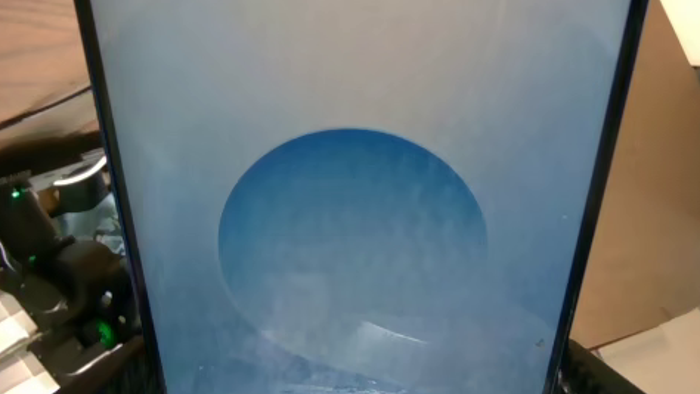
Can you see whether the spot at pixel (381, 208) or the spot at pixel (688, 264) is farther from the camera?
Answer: It would be the spot at pixel (688, 264).
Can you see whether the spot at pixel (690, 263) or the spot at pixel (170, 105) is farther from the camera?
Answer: It would be the spot at pixel (690, 263).
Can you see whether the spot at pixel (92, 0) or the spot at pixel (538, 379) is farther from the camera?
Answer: It would be the spot at pixel (538, 379).
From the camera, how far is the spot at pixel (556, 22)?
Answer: The camera is 62 mm from the spot at pixel (556, 22).
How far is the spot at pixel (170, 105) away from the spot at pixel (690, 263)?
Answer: It comes to 1007 mm.
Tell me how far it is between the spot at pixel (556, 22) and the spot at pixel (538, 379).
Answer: It comes to 61 mm.
